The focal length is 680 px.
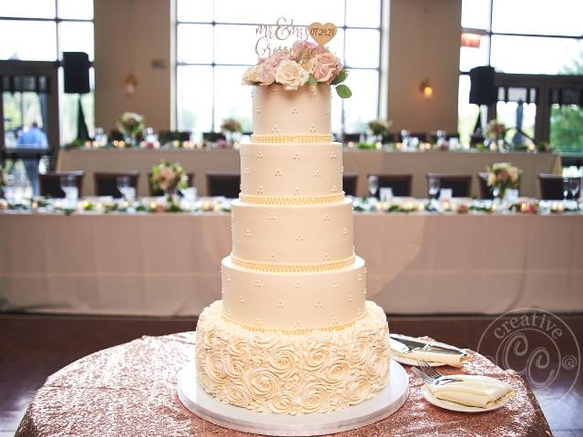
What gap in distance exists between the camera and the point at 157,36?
483 inches

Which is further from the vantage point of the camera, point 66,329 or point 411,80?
point 411,80

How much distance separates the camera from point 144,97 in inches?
487

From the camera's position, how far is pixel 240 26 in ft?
41.8

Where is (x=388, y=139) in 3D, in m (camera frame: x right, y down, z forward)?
(1.39, -1.13, 9.71)

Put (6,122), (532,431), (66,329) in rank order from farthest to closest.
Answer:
1. (6,122)
2. (66,329)
3. (532,431)

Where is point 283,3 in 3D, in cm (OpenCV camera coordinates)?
(-15, -406, 1275)

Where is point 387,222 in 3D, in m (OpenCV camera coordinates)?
(0.71, 0.03, 4.98)

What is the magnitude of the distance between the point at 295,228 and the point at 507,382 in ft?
3.11

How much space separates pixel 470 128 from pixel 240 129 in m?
5.71

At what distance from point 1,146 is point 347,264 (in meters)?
11.2

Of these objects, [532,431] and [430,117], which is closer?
[532,431]

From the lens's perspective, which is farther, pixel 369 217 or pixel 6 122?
pixel 6 122

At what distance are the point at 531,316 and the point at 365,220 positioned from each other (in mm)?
1421

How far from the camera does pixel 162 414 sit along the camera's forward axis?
2181 mm

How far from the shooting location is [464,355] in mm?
2623

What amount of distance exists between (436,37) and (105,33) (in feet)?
19.9

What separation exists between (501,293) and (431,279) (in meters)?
0.55

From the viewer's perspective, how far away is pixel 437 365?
260cm

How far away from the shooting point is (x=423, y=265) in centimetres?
502

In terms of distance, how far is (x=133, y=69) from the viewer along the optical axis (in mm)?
12286

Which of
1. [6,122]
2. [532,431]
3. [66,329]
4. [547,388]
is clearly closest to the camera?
[532,431]

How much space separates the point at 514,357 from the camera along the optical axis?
4.21 m
